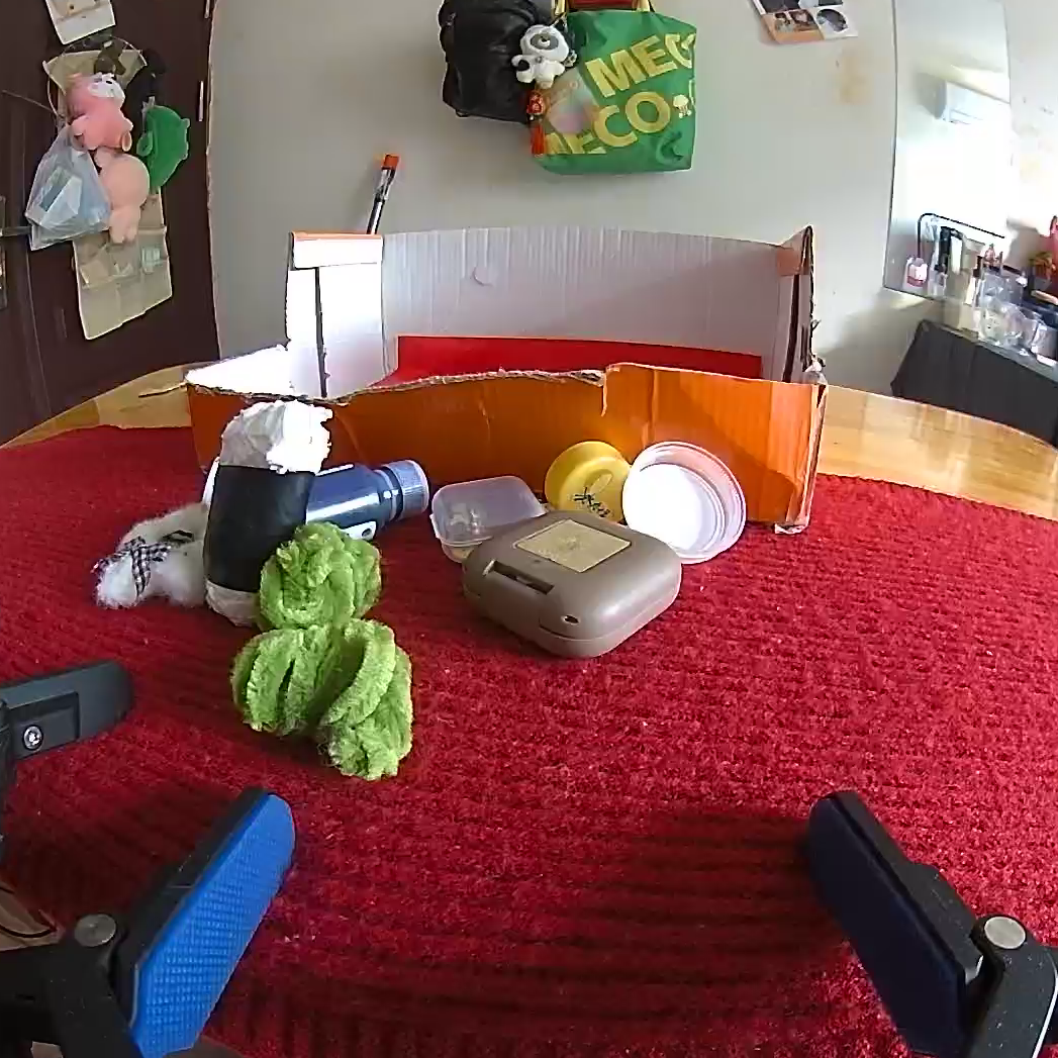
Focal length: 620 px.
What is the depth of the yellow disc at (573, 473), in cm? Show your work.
True size ≈ 2.5 cm
Edge pixels: (547, 469), (624, 483)
Size in the image = sqrt((624 - 547)^2 + (483 - 469)^2) = 78 px
Depth = focal length * true size / size in the image = 620 * 2.5 / 78 = 19.9 cm
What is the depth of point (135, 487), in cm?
25.8
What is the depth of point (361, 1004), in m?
0.084
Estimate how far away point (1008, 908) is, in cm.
8.5
